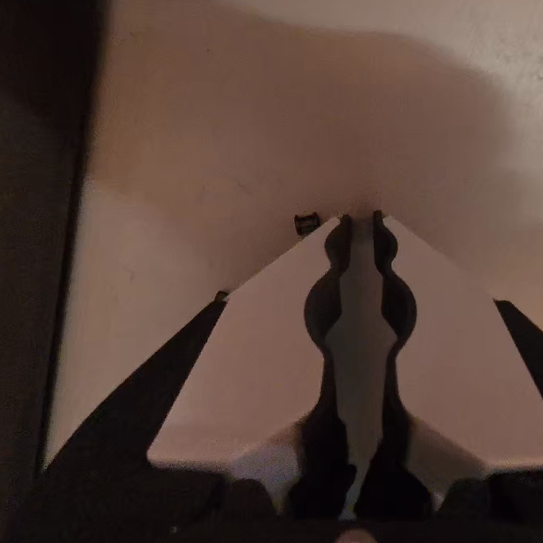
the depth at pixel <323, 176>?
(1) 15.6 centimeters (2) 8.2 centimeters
1
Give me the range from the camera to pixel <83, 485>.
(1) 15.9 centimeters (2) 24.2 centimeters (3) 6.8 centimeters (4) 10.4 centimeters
3
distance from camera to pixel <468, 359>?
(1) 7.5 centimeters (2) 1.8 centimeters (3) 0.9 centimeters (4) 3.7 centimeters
1
